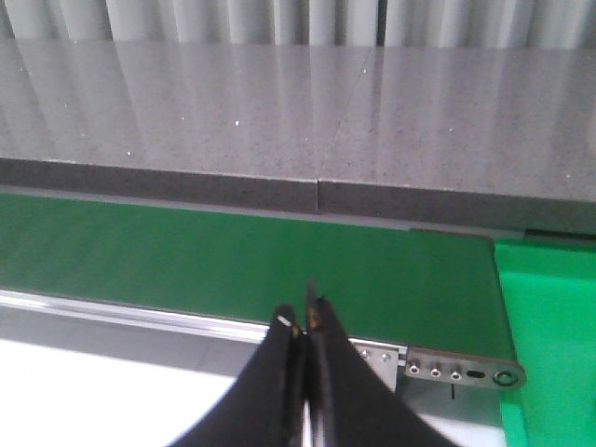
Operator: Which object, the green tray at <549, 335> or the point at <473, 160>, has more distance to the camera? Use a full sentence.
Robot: Of the green tray at <549, 335> and the point at <473, 160>, the one with the larger depth is the point at <473, 160>.
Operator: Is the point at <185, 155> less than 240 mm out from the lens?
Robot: No.
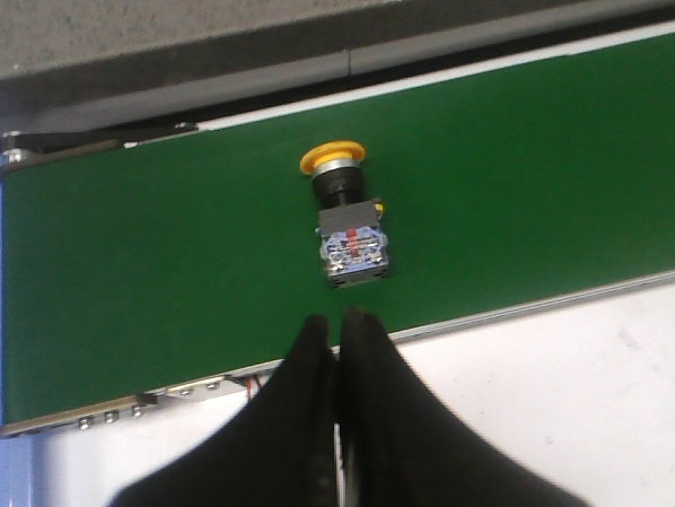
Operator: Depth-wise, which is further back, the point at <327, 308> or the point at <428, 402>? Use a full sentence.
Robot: Comparing the point at <327, 308> with the point at <428, 402>, the object at greater depth is the point at <327, 308>.
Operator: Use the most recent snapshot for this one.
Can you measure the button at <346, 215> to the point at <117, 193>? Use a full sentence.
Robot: distance from the button at <346, 215> to the point at <117, 193> is roughly 143 mm
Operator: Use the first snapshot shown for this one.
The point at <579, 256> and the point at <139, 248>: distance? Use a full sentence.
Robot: The straight-line distance between the point at <579, 256> and the point at <139, 248> is 451 mm.
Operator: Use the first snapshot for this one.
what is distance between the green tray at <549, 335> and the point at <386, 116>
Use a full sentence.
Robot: The distance separating the green tray at <549, 335> and the point at <386, 116> is roughly 360 mm.
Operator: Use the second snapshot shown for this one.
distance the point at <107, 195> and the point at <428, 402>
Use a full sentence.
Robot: Going straight from the point at <107, 195> to the point at <428, 402> covers 306 mm.
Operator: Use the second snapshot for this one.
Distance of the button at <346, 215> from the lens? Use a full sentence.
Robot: Looking through the camera, the button at <346, 215> is about 308 mm away.
